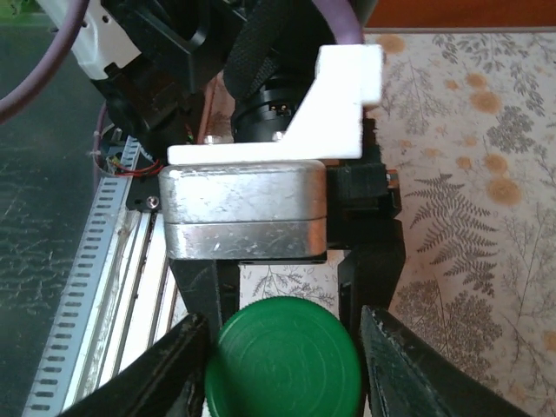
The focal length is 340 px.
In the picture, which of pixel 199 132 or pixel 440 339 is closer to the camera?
pixel 440 339

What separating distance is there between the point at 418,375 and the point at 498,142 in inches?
19.19

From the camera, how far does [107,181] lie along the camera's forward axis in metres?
0.442

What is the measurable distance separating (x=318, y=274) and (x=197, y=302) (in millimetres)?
253

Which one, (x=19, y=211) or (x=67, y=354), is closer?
(x=67, y=354)

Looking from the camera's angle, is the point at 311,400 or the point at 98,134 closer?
the point at 311,400

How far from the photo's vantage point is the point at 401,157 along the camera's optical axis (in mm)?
443

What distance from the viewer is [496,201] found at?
0.409 m

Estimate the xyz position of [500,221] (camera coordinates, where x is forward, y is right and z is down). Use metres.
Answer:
(0.397, 0.262, 0.011)

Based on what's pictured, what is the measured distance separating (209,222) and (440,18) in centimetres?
68.2

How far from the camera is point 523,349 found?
0.335 metres

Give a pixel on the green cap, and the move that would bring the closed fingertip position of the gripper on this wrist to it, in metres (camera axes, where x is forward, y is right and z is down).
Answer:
[282, 356], offset (-0.014, -0.001, 0.003)

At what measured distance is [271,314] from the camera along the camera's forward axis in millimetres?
86

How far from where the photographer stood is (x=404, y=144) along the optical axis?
45.2 cm

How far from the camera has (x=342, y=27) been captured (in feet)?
0.284

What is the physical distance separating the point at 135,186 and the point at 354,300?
36.4cm

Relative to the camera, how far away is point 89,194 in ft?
1.427

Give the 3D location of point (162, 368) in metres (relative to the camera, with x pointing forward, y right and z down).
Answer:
(0.061, -0.021, 0.029)
